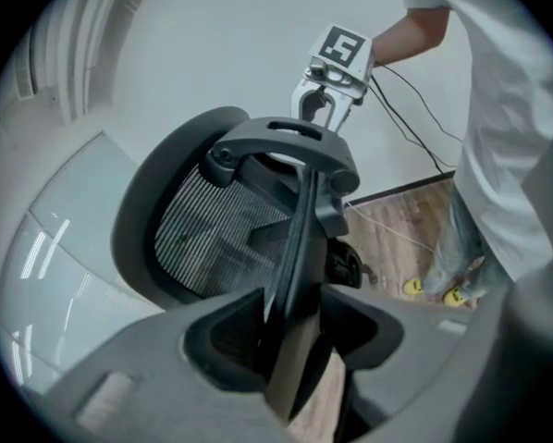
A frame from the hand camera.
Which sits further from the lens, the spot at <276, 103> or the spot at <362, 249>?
the spot at <362, 249>
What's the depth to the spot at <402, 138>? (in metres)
roughly 0.652 m
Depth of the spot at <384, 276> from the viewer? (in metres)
roughly 0.732 m
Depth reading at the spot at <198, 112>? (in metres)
roughly 0.823 m
